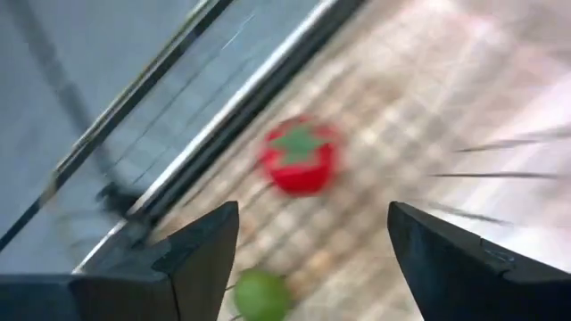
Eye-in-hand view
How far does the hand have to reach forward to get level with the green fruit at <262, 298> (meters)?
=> 0.084 meters
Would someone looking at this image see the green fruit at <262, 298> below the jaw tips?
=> Yes
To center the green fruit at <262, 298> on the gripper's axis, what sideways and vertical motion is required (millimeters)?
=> 31 millimeters left, 126 millimeters down
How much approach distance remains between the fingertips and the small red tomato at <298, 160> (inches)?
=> 4.3 inches
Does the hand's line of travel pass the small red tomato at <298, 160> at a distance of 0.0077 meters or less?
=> No
